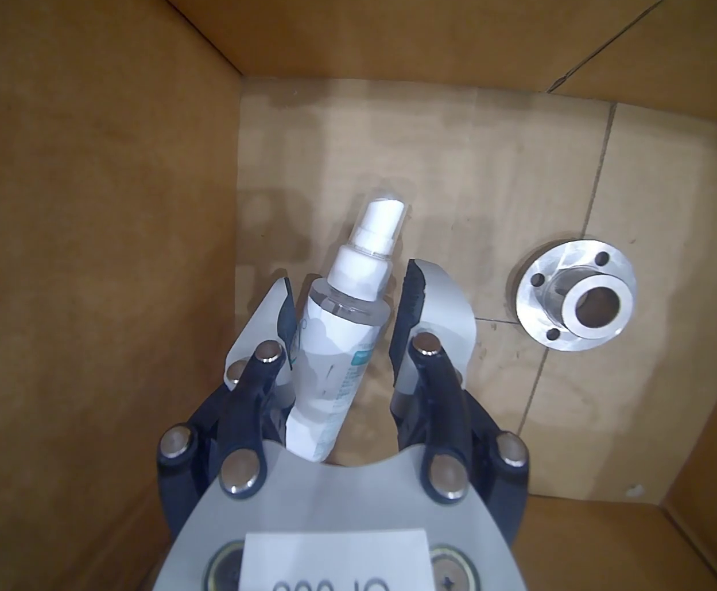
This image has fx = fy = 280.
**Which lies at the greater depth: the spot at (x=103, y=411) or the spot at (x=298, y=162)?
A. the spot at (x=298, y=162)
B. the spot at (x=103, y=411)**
A

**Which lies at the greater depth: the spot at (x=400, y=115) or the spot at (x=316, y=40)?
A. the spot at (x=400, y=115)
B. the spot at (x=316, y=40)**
A

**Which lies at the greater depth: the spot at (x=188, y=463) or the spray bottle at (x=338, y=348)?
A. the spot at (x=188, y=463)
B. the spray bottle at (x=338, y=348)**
B

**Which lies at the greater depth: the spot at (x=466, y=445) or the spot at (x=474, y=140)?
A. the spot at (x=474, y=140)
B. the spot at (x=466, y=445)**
A

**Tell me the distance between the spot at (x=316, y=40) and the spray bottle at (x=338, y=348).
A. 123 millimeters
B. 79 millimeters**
A

